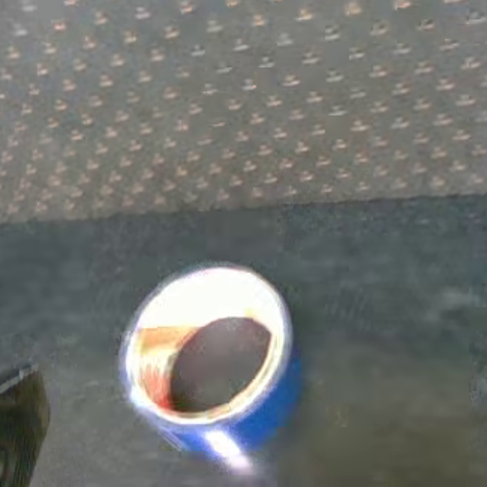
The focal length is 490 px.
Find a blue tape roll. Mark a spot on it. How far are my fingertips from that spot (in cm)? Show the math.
Where the fingertips would meet: pixel (275, 373), depth ≈ 9.9 cm
Blue tape roll: pixel (212, 292), depth ≈ 29.3 cm
Forward = object depth - fingertip depth = 29.3 - 9.9 = 19.4 cm
Right of the fingertips ≈ -3.7 cm
Down from the fingertips ≈ 1.2 cm
Distance = √(forward² + right² + down²) = √(19.4² + (-3.7)² + 1.2²) = 19.8 cm
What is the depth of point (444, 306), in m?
0.295
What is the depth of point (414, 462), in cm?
24.6
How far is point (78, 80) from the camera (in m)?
0.307
